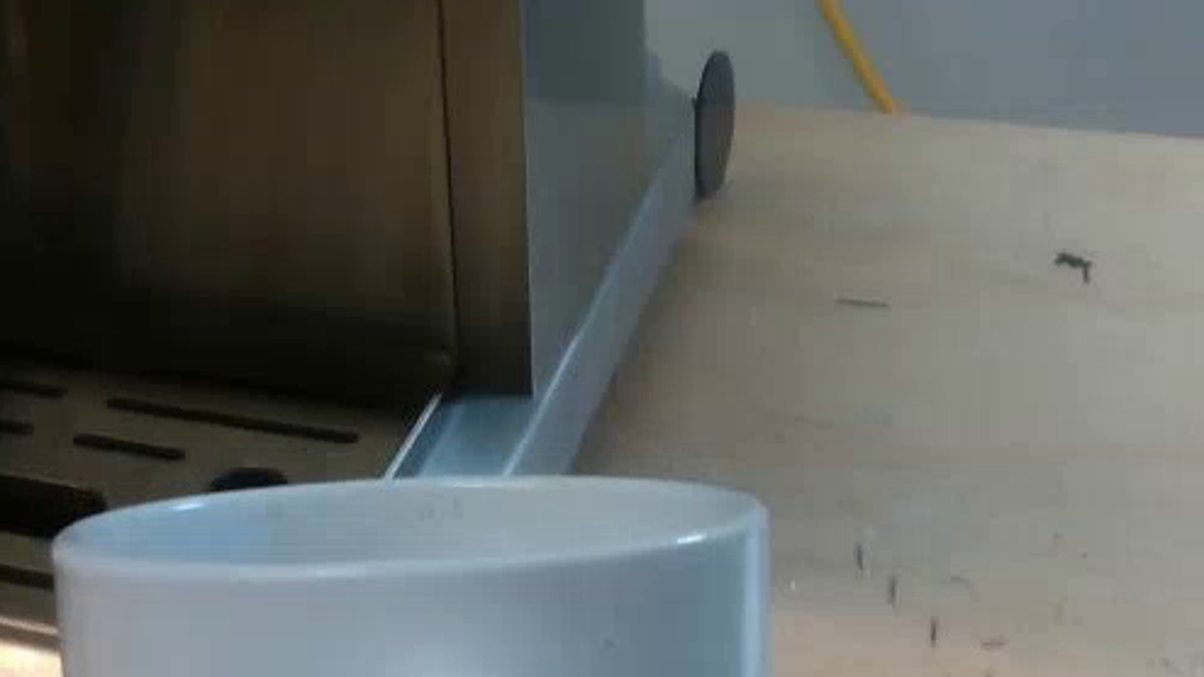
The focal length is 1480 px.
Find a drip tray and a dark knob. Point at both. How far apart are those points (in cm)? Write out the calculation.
Drip tray: pixel (10, 502), depth ≈ 35.2 cm
Dark knob: pixel (715, 88), depth ≈ 52.7 cm
Gap in the image plane ≈ 24.9 cm
Depth gap = 52.7 − 35.2 = 17.5 cm
Straight-line distance = √(gap in the image plane² + depth gap²) = √(24.9² + 17.5²) = 30.4 cm
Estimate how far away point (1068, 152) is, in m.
0.562
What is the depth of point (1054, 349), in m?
0.466
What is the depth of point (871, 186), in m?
0.551
